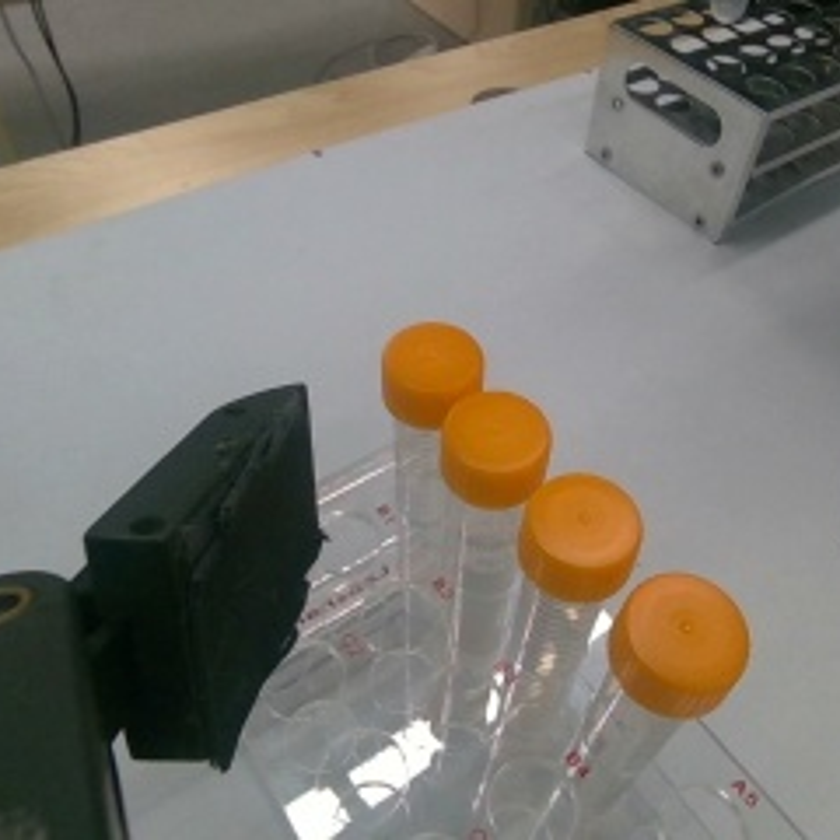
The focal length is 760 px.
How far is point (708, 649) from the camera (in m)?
0.116
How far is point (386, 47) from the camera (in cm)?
199.5
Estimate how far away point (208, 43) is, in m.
1.916
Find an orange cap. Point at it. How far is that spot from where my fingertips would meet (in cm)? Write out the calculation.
Where the fingertips would meet: pixel (576, 463), depth ≈ 11.2 cm
Orange cap: pixel (680, 631), depth ≈ 11.8 cm
Forward = object depth − fingertip depth = 11.8 − 11.2 = 0.6 cm
Right of the fingertips ≈ 1.7 cm
Down from the fingertips ≈ 2.7 cm
Distance = √(forward² + right² + down²) = √(0.6² + 1.7² + 2.7²) = 3.2 cm
